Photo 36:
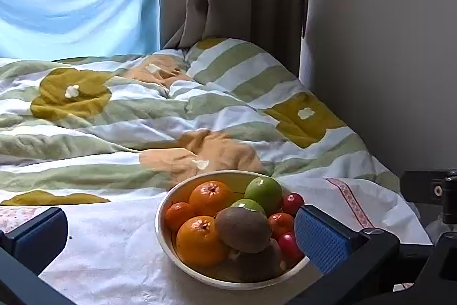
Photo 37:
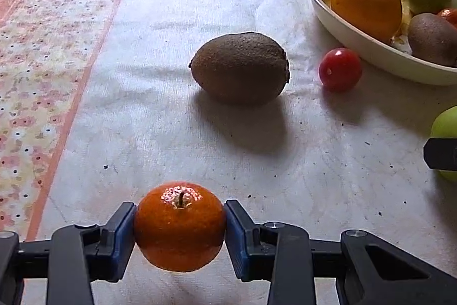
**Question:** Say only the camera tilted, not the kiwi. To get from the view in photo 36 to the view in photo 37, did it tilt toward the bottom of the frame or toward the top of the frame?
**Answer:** toward the bottom of the frame

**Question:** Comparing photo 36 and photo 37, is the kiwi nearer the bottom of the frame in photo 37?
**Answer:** no

